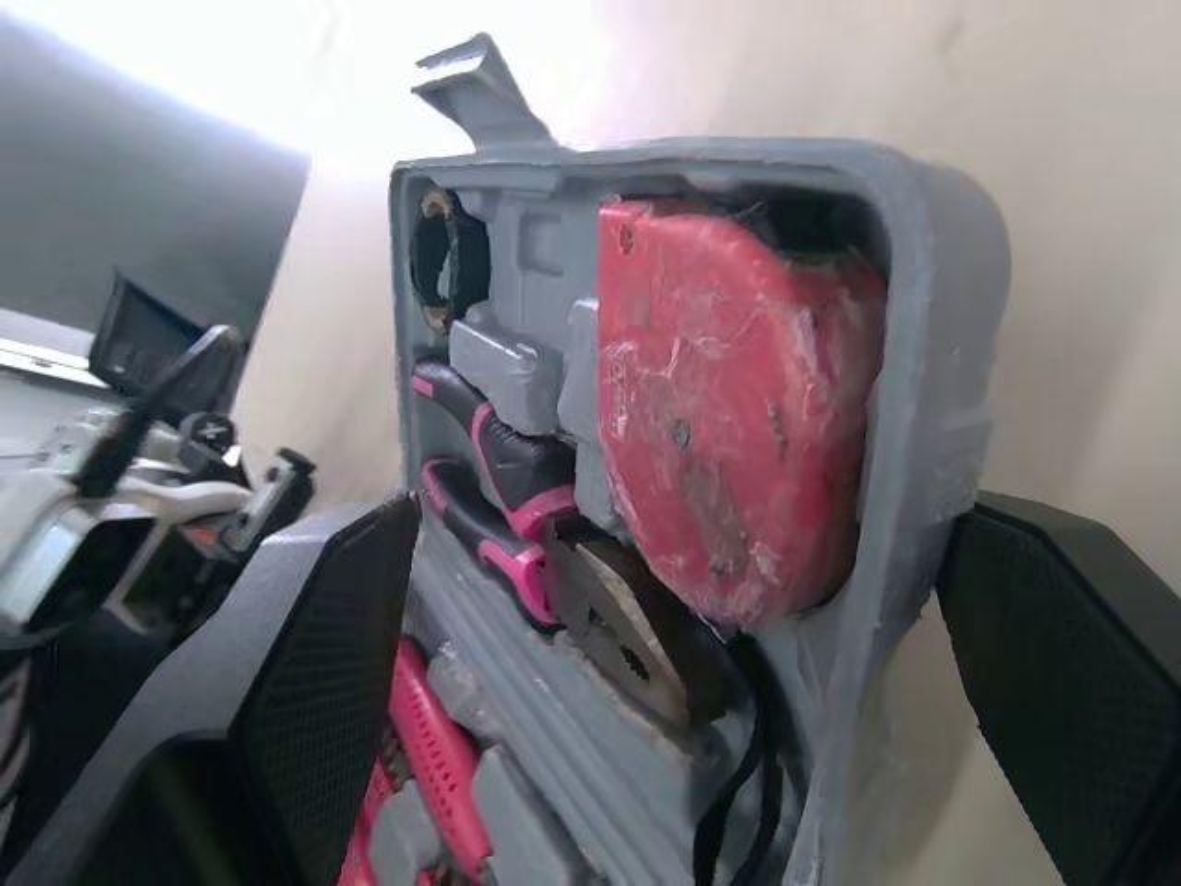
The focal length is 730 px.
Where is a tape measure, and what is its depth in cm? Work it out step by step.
Pixel: (739, 425)
Edges: (740, 216), (740, 628)
Size in the image = 628 - 216 = 412 px
Real size ~ 5.2 cm
Depth = focal length * real size / size in the image = 730 * 5.2 / 412 = 9.2 cm
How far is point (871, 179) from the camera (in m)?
0.072
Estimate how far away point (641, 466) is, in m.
0.112
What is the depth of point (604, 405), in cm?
12.0
